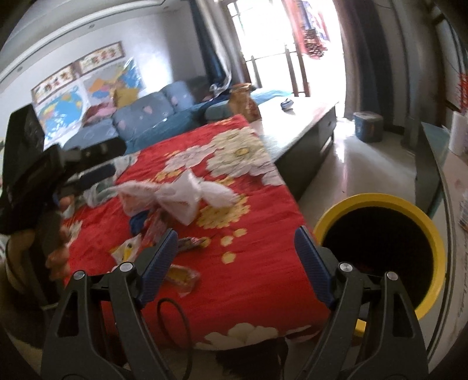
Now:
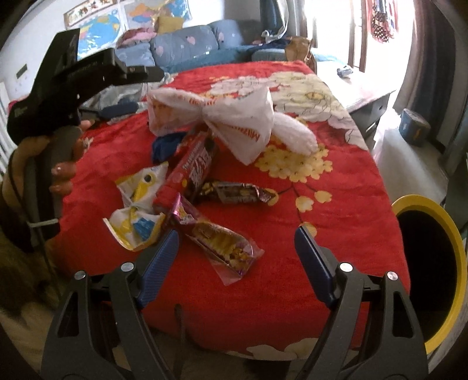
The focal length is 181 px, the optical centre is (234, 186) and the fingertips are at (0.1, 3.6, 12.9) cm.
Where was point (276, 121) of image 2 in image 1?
[202, 190]
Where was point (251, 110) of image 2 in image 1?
[182, 189]
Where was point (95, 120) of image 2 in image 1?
[81, 204]
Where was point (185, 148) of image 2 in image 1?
[149, 222]
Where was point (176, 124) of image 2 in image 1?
[141, 206]
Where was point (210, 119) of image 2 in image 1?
[159, 199]
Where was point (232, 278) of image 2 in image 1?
[185, 293]
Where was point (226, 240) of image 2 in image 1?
[180, 272]
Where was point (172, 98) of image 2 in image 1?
[133, 189]
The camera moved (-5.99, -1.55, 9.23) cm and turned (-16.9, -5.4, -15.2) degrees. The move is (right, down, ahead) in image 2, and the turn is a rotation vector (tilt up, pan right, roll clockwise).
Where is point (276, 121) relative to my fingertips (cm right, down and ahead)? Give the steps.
In image 1: (202, 190)
Lens distortion: small
With the camera's turn undone = (202, 190) rotated by (16.9, 5.4, 15.2) degrees = (226, 130)
Shift in x = 226 - 276 = -50 px
Pixels from centre = 226 - 234 = -8 px
Depth = (focal length * move right - pixels from centre * move ahead) / shift = (181 * (-5.99) - (-8) * 9.23) / (-50) = (-1084.19 - (-73.84)) / (-50) = -1010.35 / (-50) = 20.2 cm
Right of the camera: about 5.0 cm
Down from the camera: about -7.7 cm
From the fingertips = (right, down, depth) - fingertips = (5.0, -7.7, 20.2) - (0.1, 3.6, 12.9) = (4.9, -11.3, 7.3) cm
Between the fingers? no
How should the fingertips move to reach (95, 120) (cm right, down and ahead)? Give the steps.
In image 1: (81, 204)
Lens distortion: too large to triangulate
Depth by eye: about 17.9 cm
Right of the camera: about -18.8 cm
Down from the camera: about -8.9 cm
From the fingertips = (right, down, depth) - fingertips = (-18.8, -8.9, 17.9) - (0.1, 3.6, 12.9) = (-18.9, -12.5, 5.0) cm
Between the fingers? no
